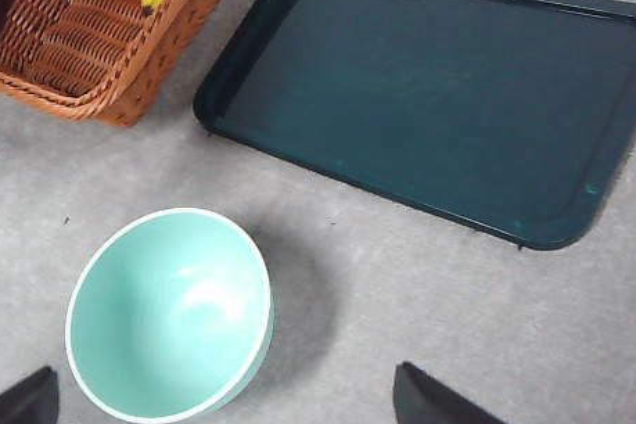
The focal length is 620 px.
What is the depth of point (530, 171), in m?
0.347
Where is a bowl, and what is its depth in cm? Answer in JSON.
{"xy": [172, 316], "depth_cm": 38.6}
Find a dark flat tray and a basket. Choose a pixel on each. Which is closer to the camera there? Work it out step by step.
Dark flat tray: at (428, 93), depth ≈ 39.1 cm
Basket: at (104, 42), depth ≈ 51.4 cm
Compare the depths: 39.1 < 51.4
Closer to the camera: dark flat tray
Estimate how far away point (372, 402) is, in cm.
32.9
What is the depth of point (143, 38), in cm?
41.9
